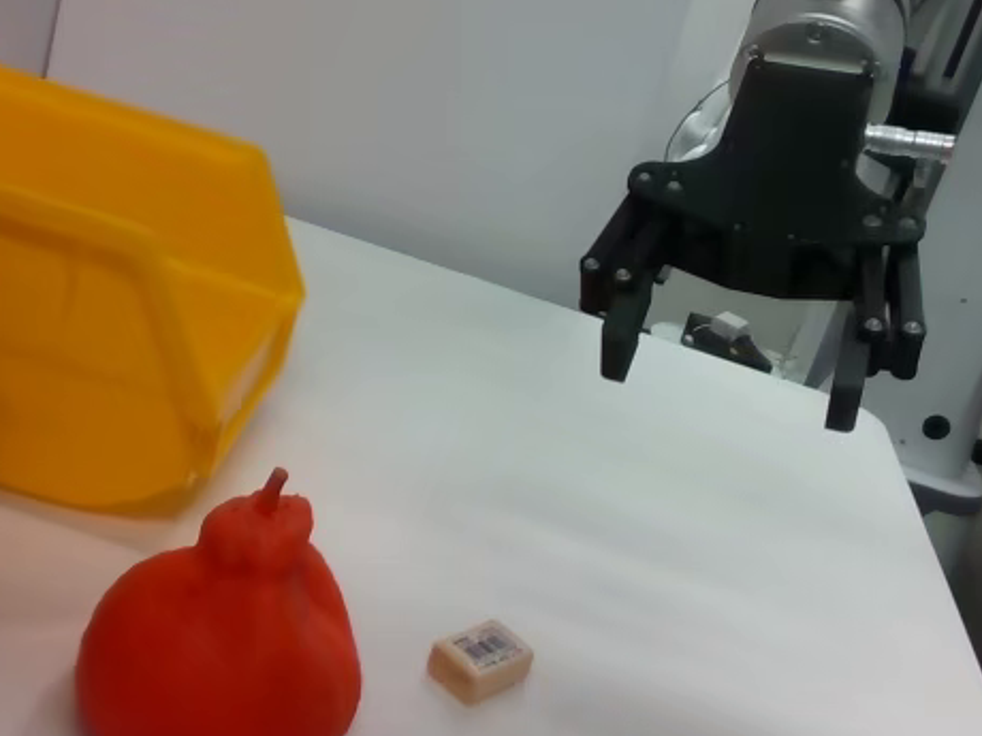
Q: Does the eraser fit in 3 inches of space side to side? Answer yes or no.
A: Yes.
Q: Which one is deeper in the image, the orange or the eraser?
A: Probably the eraser.
